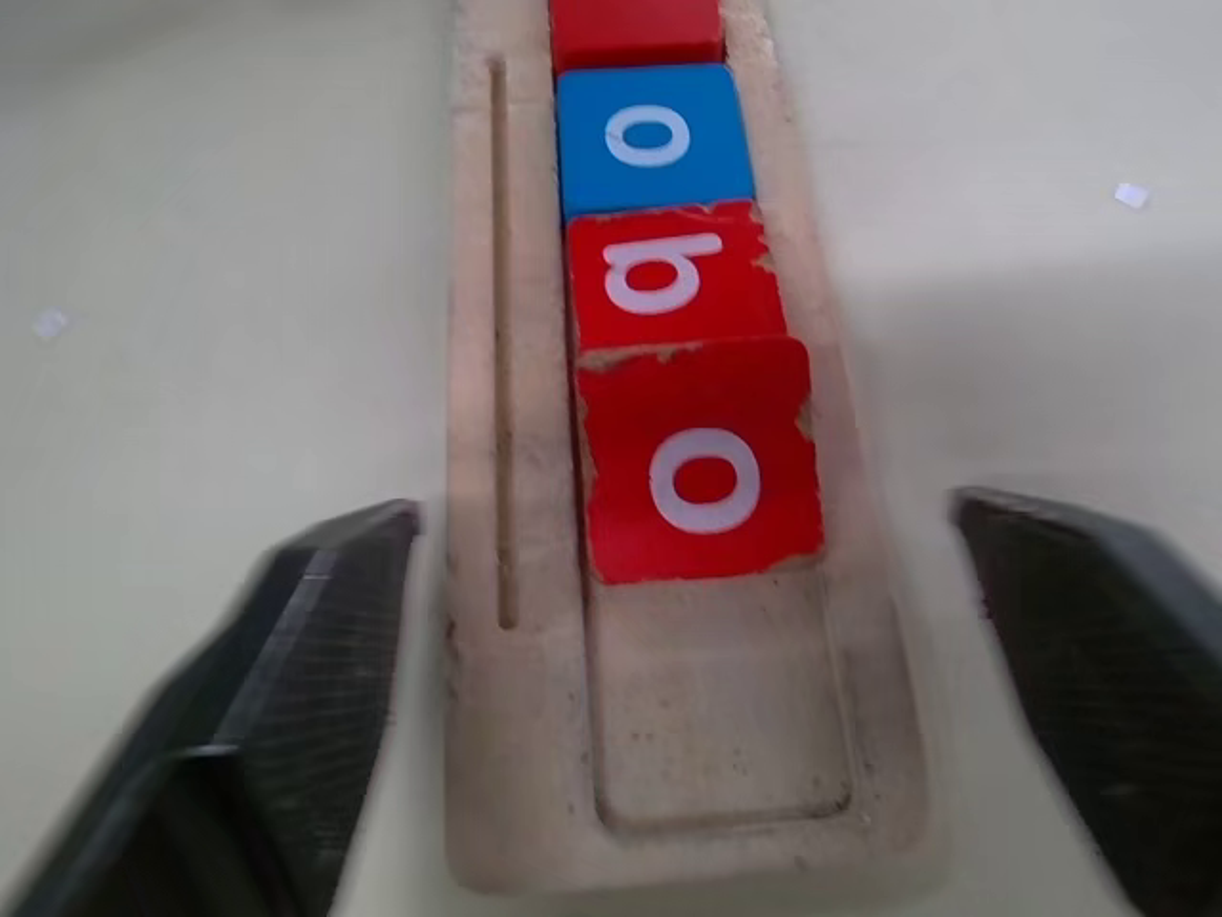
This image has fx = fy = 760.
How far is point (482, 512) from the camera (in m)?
0.104
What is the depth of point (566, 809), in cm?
8.9
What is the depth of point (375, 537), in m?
0.082
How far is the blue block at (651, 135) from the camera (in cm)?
12.7
